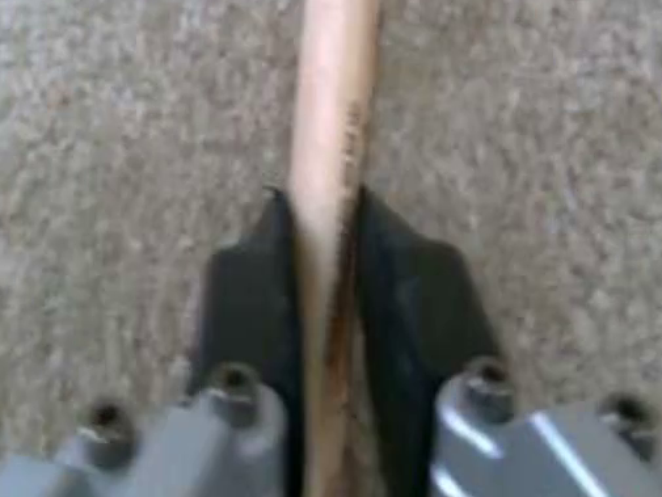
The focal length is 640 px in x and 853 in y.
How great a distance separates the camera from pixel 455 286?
0.10 m

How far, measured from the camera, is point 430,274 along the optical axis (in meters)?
0.10

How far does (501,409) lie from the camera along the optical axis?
84 millimetres

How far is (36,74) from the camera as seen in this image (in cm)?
12.3

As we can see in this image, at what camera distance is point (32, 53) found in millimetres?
123

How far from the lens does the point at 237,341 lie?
88mm

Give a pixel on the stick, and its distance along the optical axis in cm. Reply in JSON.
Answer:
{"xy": [341, 9], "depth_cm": 12.1}
